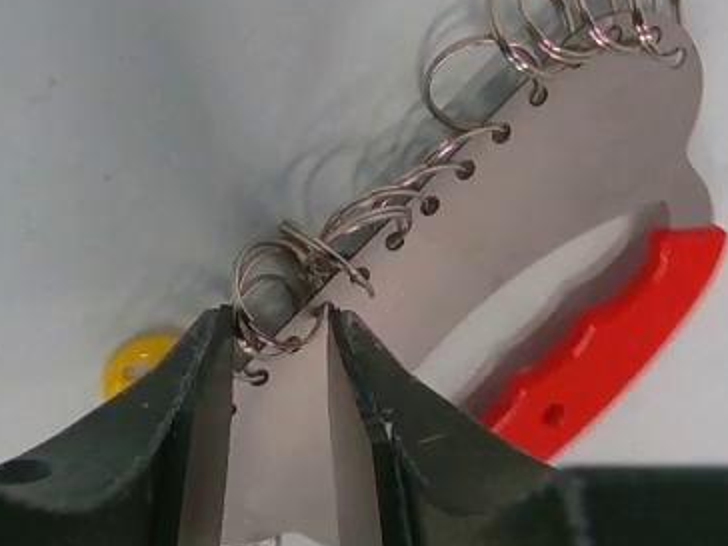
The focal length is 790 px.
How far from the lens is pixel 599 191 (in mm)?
175

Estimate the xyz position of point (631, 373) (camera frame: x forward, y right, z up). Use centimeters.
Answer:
(20.0, 6.5, -2.4)

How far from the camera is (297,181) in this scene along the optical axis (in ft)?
0.517

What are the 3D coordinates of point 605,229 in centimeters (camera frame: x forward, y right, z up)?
(18.3, 5.4, 1.0)

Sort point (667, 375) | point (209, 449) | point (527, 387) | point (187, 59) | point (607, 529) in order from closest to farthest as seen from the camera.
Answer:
1. point (607, 529)
2. point (209, 449)
3. point (187, 59)
4. point (527, 387)
5. point (667, 375)

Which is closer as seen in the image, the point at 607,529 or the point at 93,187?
the point at 607,529

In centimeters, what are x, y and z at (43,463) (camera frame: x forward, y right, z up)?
(7.7, -3.2, -1.9)

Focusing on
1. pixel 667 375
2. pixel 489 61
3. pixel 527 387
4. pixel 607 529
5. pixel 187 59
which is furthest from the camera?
pixel 667 375

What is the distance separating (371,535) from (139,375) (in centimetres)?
9.6

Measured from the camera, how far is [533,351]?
0.194 metres

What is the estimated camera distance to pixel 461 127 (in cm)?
15.9

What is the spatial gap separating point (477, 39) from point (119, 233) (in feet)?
0.263

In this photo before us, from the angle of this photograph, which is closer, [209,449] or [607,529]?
[607,529]

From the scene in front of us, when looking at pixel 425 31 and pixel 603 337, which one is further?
pixel 603 337

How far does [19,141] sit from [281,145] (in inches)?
1.93

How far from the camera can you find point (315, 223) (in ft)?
0.534

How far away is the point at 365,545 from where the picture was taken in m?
0.082

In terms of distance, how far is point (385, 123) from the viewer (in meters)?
0.159

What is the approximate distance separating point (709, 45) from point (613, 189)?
1.62 inches

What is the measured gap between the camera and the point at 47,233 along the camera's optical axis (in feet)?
0.466

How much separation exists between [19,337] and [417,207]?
0.084 metres

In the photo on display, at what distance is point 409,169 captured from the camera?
0.162m
